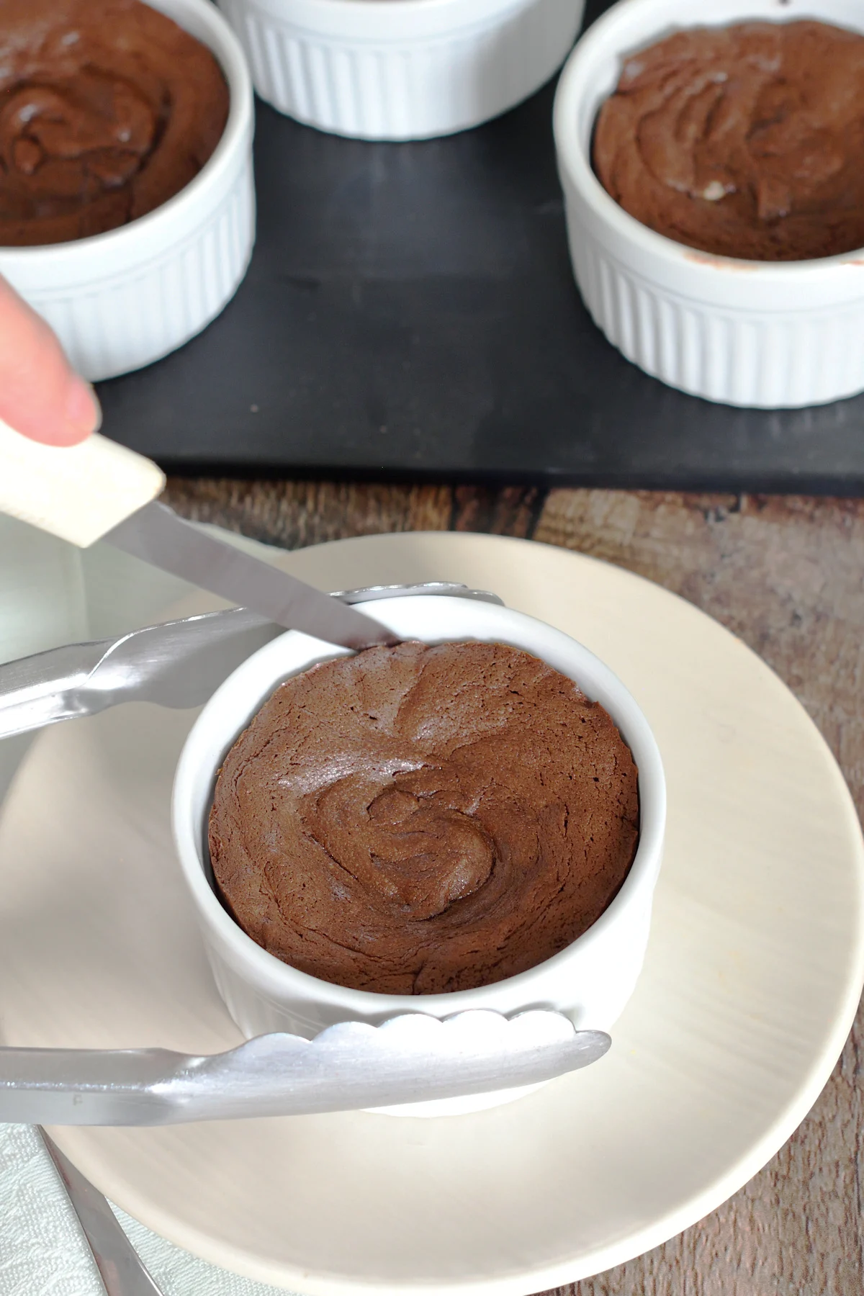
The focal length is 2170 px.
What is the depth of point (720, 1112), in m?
0.403
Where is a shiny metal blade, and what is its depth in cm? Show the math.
Location: (243, 578)
Edges: (121, 524), (390, 643)
Apparent span = √((390 - 121)² + (643 - 524)²) = 294 px
Actual span ≈ 5.5 cm
Depth = focal length · actual span / apparent span = 2170 · 5.5 / 294 = 40.6 cm
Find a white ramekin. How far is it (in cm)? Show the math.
Location: (328, 1004)
Edges: (176, 836), (658, 855)
Apparent span = √((658 - 176)² + (855 - 836)²) = 482 px
Actual span ≈ 8.9 cm
Depth = focal length · actual span / apparent span = 2170 · 8.9 / 482 = 40.1 cm
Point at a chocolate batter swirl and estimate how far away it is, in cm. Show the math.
Location: (424, 818)
Edges: (210, 849), (633, 787)
Apparent span = √((633 - 210)² + (849 - 787)²) = 428 px
Actual span ≈ 8.1 cm
Depth = focal length · actual span / apparent span = 2170 · 8.1 / 428 = 41.1 cm
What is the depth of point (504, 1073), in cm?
37.9
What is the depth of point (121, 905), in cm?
43.5
